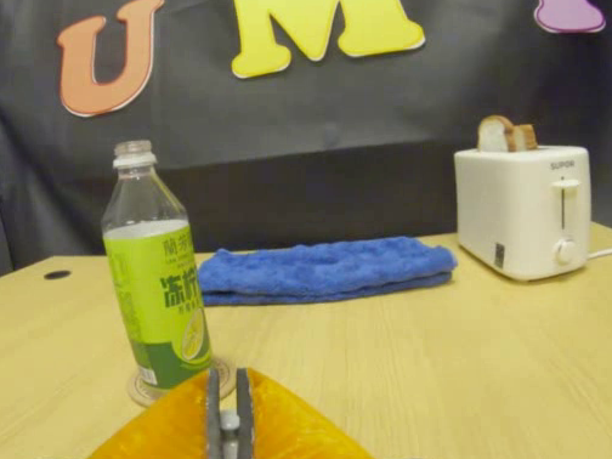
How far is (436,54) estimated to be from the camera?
621mm

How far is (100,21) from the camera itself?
75.6 cm

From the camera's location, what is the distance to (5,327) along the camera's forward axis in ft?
1.351

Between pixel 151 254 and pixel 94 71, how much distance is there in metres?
0.815

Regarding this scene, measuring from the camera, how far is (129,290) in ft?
0.802

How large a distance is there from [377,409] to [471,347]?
4.80 inches

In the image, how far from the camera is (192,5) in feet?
2.311

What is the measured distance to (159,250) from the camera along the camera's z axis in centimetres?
24.3

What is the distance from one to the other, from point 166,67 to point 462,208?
0.657m

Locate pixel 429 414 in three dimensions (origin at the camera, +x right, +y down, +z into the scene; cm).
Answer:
(9.0, 13.9, 23.6)

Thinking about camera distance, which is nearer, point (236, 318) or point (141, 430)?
point (141, 430)

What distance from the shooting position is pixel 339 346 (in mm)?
357

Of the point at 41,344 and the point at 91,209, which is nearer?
the point at 41,344

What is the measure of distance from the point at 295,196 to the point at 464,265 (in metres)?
0.356

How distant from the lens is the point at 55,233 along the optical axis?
933mm

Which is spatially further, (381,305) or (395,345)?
(381,305)

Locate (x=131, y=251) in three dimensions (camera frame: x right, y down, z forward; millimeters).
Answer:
(-110, 16, 238)

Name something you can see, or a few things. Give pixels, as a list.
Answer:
- green-labelled clear plastic bottle (157, 290)
